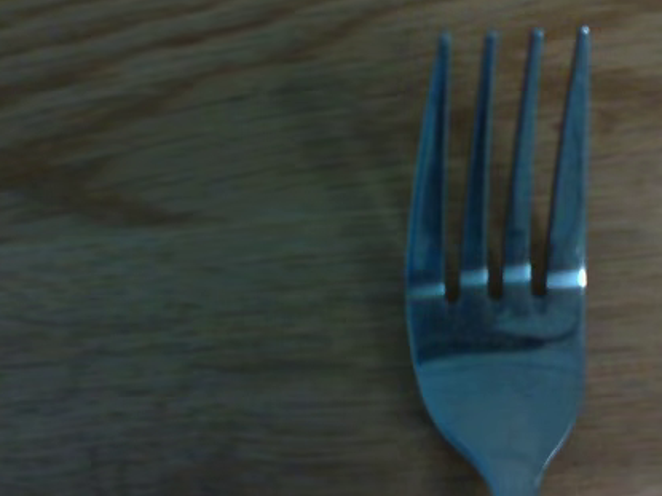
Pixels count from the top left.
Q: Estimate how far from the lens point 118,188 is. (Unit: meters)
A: Approximately 0.156m.
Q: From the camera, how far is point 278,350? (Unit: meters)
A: I'd estimate 0.153m.
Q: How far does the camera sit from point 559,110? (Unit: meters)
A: Roughly 0.157m.
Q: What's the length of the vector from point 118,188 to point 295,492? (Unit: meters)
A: Roughly 0.057m in a straight line.
